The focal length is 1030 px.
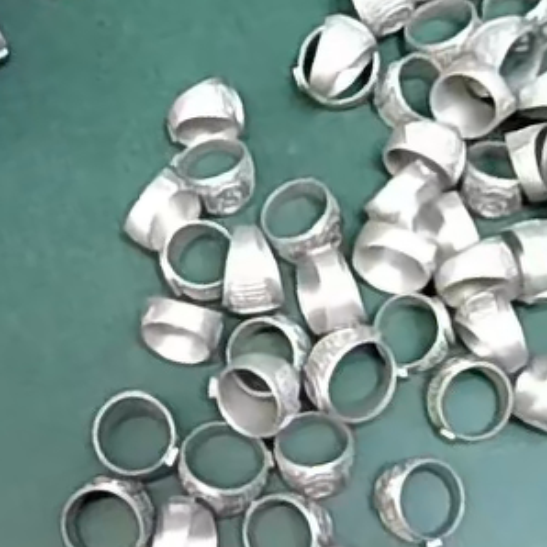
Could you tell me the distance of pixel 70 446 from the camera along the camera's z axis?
320mm

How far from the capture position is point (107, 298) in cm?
33.7

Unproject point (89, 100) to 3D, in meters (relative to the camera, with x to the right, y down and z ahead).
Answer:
(-0.064, -0.060, 0.361)

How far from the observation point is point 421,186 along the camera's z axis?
0.329 metres

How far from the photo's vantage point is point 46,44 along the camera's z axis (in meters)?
0.367

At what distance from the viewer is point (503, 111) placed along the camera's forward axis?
1.078ft

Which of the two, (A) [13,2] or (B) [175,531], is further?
(A) [13,2]

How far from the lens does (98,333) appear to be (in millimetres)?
334

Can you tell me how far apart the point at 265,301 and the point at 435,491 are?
3.05 inches

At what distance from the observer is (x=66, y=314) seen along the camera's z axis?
33.7 cm

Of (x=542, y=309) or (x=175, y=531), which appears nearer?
(x=175, y=531)

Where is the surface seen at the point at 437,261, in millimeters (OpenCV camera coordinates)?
(51, -4, 317)

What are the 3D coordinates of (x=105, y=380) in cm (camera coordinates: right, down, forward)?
(-5.3, 3.4, 32.8)

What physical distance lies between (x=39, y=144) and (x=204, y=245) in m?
0.068

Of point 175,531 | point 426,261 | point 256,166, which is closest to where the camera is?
point 175,531

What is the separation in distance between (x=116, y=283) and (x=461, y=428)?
4.75 inches

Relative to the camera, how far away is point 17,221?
0.347m

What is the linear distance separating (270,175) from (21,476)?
12.7 centimetres

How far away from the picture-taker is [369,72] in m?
0.349

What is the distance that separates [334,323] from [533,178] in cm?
7.9

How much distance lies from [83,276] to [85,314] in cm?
1.3

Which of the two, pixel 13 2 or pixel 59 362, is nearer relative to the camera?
pixel 59 362

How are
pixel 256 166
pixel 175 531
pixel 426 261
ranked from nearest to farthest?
1. pixel 175 531
2. pixel 426 261
3. pixel 256 166
